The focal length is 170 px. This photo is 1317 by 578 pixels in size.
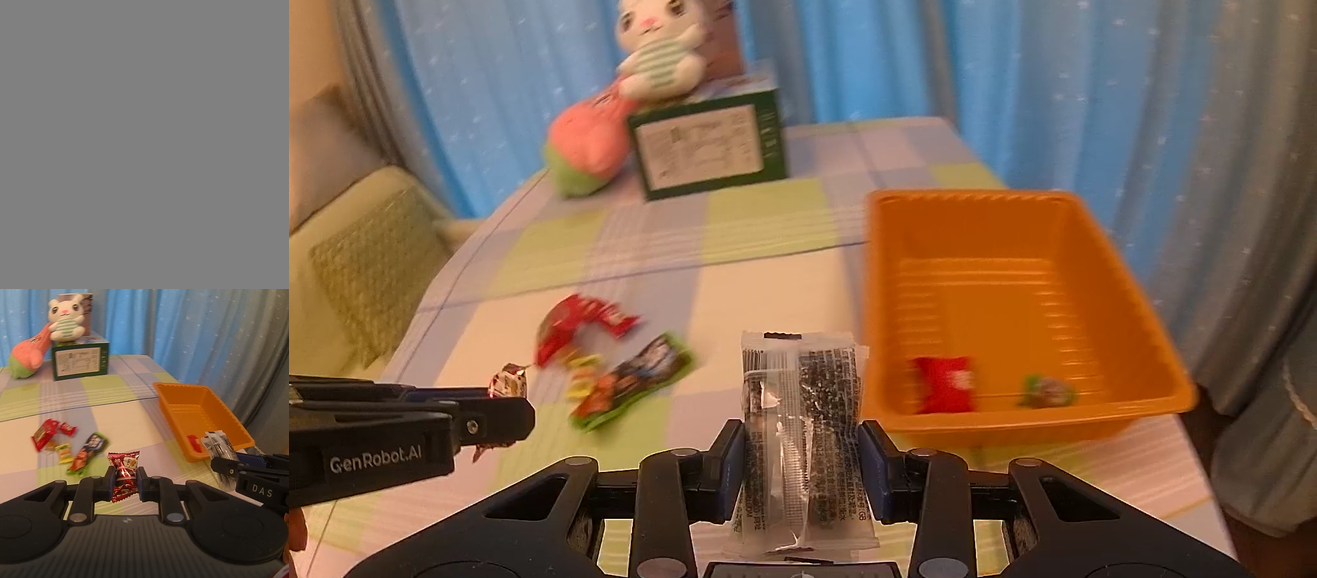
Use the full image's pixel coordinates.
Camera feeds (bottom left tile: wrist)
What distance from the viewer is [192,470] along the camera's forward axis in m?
0.357

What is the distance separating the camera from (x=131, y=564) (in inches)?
1.51

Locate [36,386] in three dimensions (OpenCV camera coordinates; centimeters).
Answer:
(-36.2, -16.2, 46.1)

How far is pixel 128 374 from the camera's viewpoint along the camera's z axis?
61.2 cm

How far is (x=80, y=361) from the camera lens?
49.8cm

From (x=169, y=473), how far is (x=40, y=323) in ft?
3.087

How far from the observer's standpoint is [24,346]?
1.402 feet

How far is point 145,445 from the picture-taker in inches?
15.09

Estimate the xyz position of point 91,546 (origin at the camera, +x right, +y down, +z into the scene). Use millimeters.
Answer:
(-16, 38, 44)

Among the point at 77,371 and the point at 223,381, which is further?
the point at 223,381

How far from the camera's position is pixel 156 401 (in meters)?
0.518

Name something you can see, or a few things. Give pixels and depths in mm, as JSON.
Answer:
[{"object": "white bunny toy", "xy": [66, 322], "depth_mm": 410}, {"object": "green box", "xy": [80, 361], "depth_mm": 499}, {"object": "checked tablecloth", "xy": [20, 413], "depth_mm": 363}, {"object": "long dark-and-orange pouch", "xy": [89, 452], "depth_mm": 310}, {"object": "red bag", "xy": [44, 435], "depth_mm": 301}, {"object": "pink-and-green plush", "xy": [28, 356], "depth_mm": 432}]

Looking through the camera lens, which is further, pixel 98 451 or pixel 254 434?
pixel 254 434

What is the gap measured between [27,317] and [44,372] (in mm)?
432

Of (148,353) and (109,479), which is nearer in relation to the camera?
(109,479)

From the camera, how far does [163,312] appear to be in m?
0.702

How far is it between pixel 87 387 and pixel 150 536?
51.9cm

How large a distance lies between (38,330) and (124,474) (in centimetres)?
95.1
